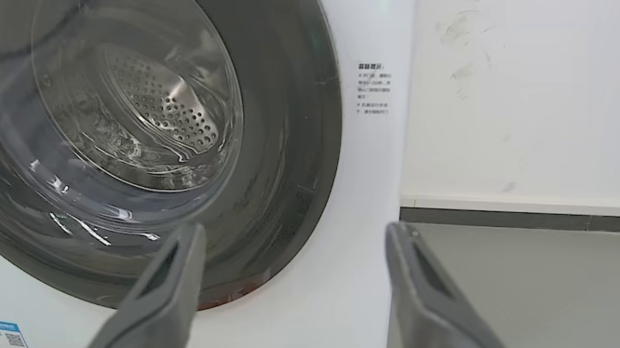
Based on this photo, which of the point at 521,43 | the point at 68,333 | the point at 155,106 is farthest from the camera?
the point at 521,43

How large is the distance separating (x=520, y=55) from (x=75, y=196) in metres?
0.884

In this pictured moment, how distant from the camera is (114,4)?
464 millimetres

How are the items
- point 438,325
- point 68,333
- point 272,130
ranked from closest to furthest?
point 438,325
point 272,130
point 68,333

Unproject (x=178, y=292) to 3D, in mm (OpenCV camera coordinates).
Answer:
(-26, 23, 88)

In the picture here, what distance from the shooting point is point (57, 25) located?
0.485 m

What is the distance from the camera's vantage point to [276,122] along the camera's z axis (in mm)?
430

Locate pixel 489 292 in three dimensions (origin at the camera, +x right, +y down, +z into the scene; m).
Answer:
(0.361, 0.240, 0.928)

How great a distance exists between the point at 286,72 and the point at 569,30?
79.6 cm

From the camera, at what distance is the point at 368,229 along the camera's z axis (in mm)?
497

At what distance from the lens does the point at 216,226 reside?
49.8 centimetres

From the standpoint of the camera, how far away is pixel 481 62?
998 mm

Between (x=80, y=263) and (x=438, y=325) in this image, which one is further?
(x=80, y=263)

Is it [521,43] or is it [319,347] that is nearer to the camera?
[319,347]

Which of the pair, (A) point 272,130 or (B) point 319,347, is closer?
(A) point 272,130

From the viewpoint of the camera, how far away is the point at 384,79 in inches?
16.81

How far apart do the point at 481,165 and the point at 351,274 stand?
0.673 m

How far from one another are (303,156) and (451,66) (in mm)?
685

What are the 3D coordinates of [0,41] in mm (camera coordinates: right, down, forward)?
(-340, -146, 493)

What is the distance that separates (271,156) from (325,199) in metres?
0.067

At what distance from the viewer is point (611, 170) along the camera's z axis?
1060 mm

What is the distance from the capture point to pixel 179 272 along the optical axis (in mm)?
93

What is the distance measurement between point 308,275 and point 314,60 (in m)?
0.262
